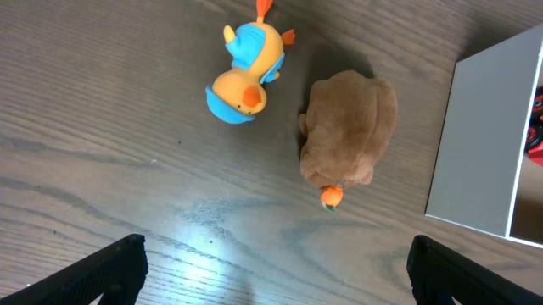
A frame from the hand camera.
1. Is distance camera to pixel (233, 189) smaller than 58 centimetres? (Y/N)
Y
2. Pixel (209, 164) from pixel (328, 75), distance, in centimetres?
16.4 centimetres
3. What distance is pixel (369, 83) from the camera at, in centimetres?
23.3 centimetres
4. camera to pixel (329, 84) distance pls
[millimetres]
253 millimetres
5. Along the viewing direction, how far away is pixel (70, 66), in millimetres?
282 millimetres
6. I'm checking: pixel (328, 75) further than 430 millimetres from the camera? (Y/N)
N
